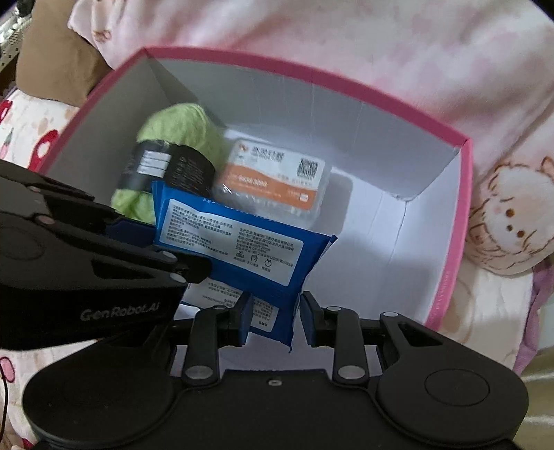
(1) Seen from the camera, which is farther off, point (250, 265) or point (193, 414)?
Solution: point (250, 265)
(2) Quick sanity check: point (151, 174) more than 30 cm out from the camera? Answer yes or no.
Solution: no
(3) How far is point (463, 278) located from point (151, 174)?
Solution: about 28.8 cm
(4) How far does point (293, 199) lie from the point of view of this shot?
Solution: about 19.5 cm
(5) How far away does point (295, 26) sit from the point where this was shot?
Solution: about 14.7 cm
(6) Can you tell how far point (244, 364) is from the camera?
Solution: about 19.6 cm
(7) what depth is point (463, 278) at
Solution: about 20.0 cm
